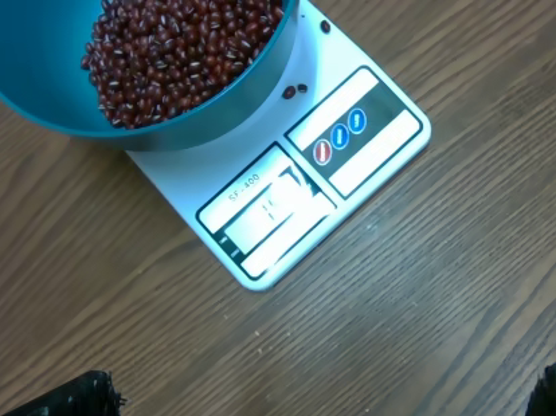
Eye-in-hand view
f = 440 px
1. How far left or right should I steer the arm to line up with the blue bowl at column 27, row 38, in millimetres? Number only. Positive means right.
-163
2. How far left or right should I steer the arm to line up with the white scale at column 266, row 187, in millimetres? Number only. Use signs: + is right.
-38
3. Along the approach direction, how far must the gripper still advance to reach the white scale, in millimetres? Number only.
182
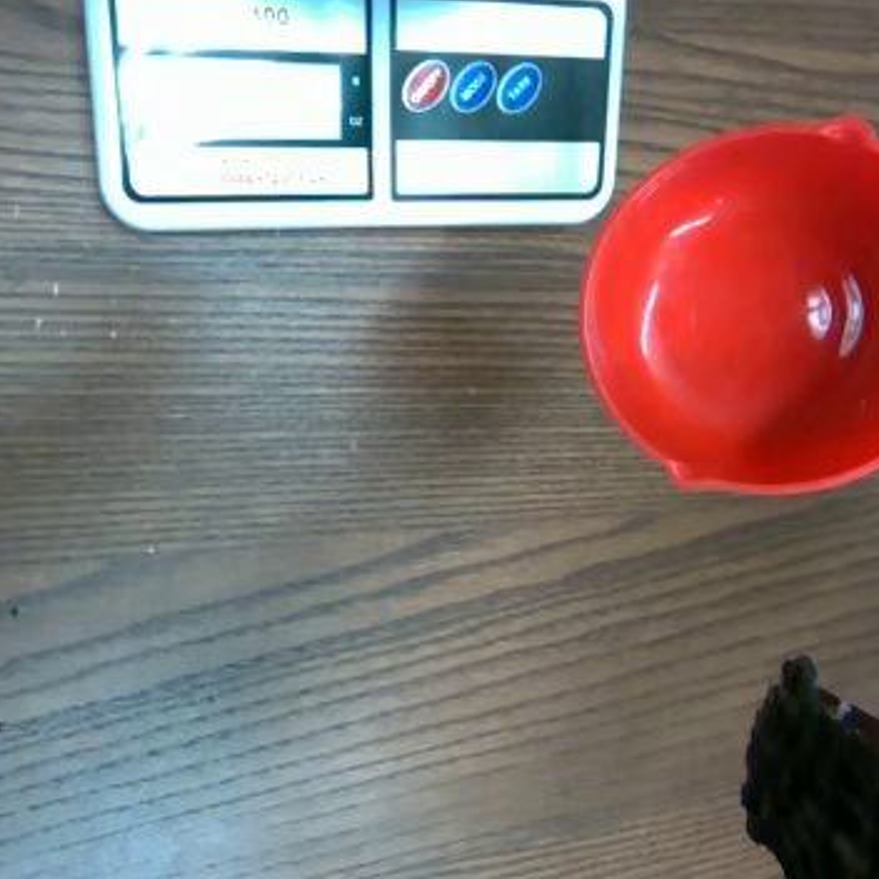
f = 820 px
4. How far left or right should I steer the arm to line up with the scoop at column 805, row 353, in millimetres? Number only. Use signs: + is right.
83
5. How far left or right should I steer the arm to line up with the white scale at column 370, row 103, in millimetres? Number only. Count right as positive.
-3
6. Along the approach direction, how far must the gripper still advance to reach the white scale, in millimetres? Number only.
170
